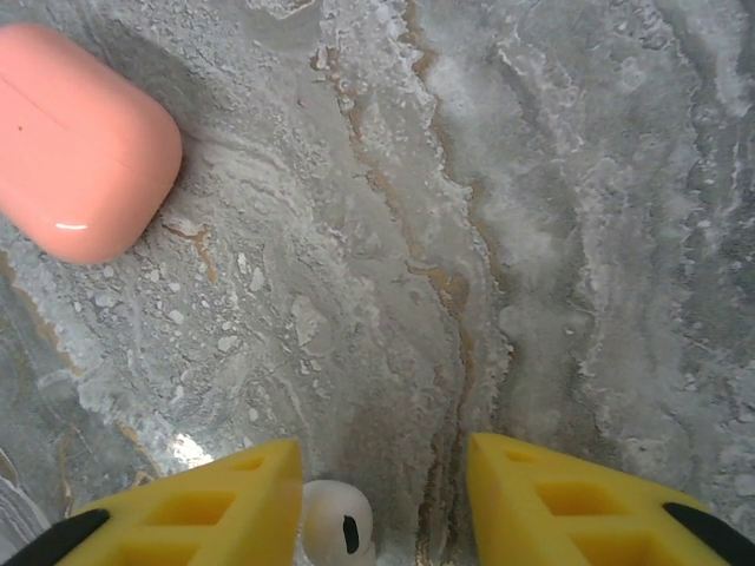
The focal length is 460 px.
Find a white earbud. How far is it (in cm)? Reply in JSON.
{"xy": [336, 512], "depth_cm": 9.1}
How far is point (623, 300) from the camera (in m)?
0.09
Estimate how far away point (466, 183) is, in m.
0.10
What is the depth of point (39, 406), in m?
0.12
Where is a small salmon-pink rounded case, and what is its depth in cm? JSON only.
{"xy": [90, 147], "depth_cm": 10.0}
